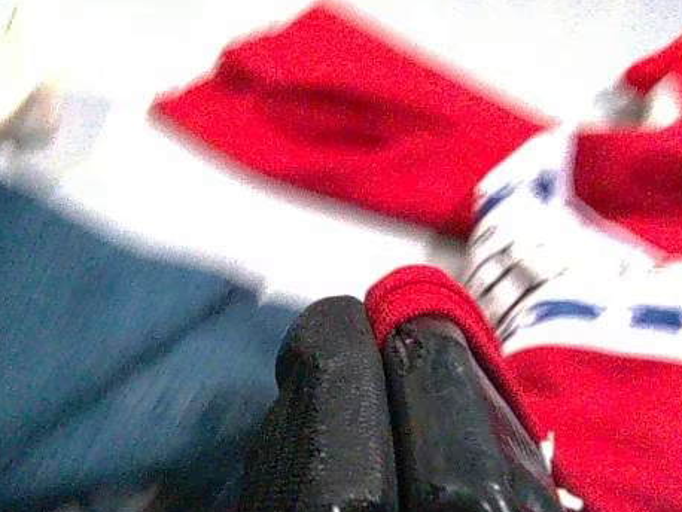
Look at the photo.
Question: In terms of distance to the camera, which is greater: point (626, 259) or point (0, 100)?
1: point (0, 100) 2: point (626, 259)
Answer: 1: point (0, 100)

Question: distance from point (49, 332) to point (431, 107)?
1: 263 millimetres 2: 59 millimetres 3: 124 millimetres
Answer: 1: 263 millimetres

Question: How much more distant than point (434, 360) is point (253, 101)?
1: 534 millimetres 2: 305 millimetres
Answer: 2: 305 millimetres

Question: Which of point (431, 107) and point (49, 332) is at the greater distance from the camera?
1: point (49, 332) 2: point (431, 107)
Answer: 2: point (431, 107)

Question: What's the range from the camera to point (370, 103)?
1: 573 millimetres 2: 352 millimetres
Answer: 2: 352 millimetres

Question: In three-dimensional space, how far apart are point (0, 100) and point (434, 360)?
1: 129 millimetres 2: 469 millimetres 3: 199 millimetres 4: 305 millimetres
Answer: 4: 305 millimetres

